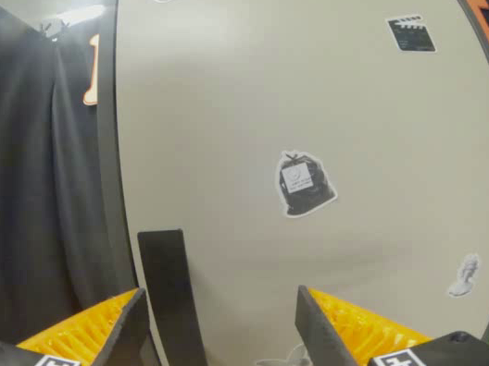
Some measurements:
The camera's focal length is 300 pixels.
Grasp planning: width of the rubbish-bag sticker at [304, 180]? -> The width across the rubbish-bag sticker at [304, 180] works out to 0.036 metres.
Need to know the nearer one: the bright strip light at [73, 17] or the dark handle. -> For the bright strip light at [73, 17] versus the dark handle, closer to the camera is the dark handle.
